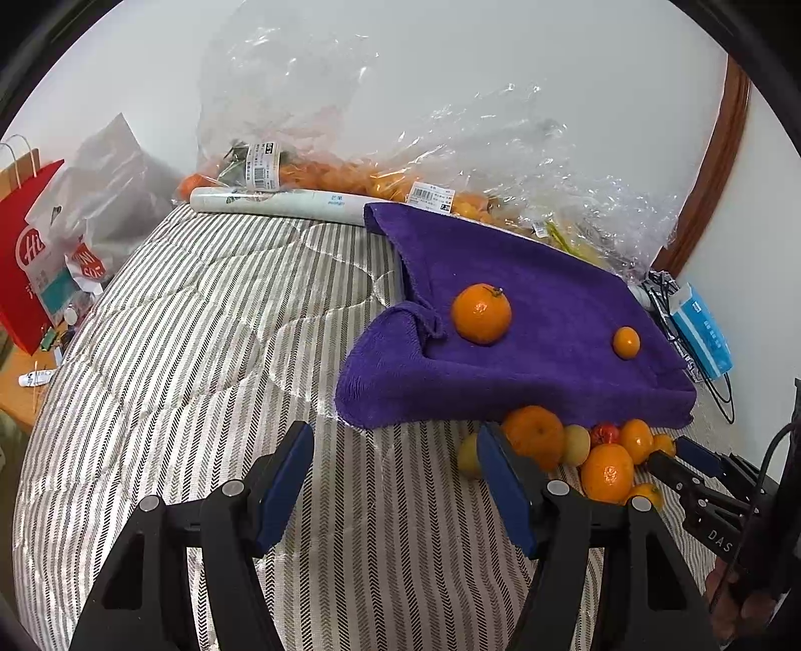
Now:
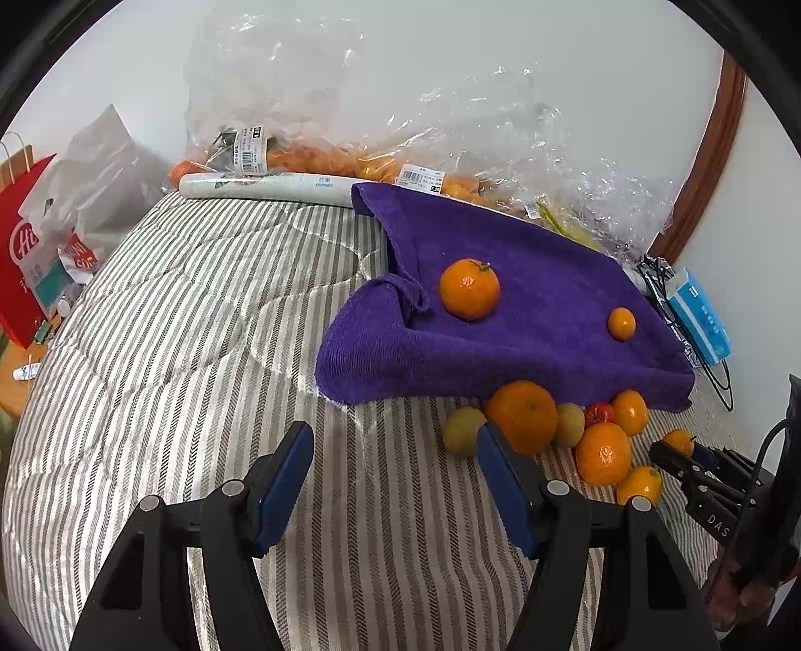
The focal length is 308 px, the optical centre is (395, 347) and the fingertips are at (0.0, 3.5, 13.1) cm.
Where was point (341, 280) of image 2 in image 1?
[356, 302]
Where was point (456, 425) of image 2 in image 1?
[469, 448]
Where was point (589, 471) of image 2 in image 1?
[594, 490]
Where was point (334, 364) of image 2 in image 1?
[354, 391]
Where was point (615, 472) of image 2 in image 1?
[617, 491]
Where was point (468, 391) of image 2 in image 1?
[481, 416]
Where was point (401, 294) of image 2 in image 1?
[418, 322]
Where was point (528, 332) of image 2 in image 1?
[536, 352]
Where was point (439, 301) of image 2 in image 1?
[452, 325]
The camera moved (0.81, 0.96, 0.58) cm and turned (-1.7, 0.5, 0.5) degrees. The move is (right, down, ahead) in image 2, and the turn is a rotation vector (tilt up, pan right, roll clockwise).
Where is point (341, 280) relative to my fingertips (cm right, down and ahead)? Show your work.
In image 1: (356, 302)
Lens distortion: too large to triangulate
Estimated depth ≈ 22.5 cm
Right of the camera ≈ -4.1 cm
Down from the camera ≈ -5.1 cm
From the fingertips = (right, down, depth) - fingertips = (-4.1, -5.1, 22.5) - (0.0, 3.5, 13.1) = (-4.1, -8.6, 9.4) cm
Between the fingers? no
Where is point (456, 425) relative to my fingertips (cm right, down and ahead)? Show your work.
In image 1: (469, 448)
Lens distortion: too large to triangulate
Estimated depth ≈ 14.7 cm
Right of the camera = (x - centre x) * depth / focal length = (456 - 395) * 14.7 / 308 = 2.9 cm
Down from the camera = (y - centre y) * depth / focal length = (425 - 347) * 14.7 / 308 = 3.7 cm
From the fingertips = (right, down, depth) - fingertips = (2.9, 3.7, 14.7) - (0.0, 3.5, 13.1) = (2.9, 0.2, 1.6) cm
Between the fingers? maybe
